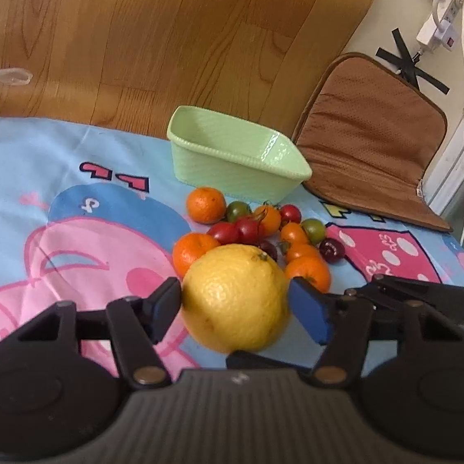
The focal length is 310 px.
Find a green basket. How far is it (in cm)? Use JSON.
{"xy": [236, 160], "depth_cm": 30.6}
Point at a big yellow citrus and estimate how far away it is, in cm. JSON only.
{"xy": [235, 298], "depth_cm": 13.1}
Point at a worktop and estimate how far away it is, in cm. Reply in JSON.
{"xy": [26, 176], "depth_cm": 24.5}
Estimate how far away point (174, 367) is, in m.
0.16
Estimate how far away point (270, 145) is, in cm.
46.5
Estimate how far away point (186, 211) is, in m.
0.29
